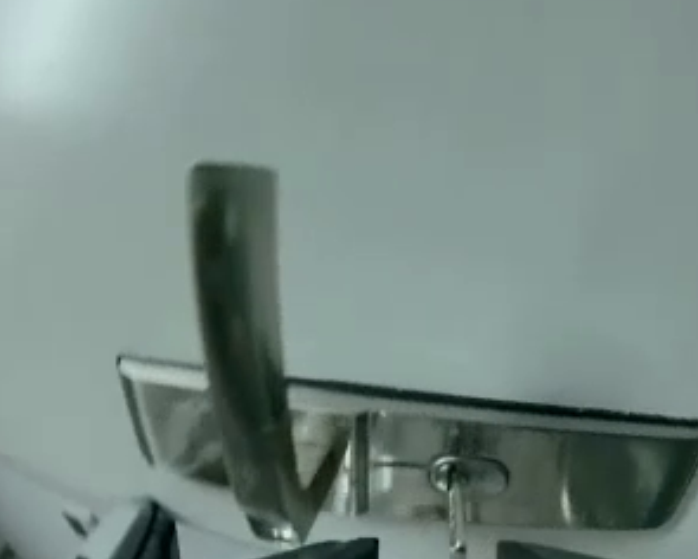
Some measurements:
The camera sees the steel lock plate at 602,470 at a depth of 5 inches.
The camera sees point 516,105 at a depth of 5 inches.
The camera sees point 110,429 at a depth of 9 inches.
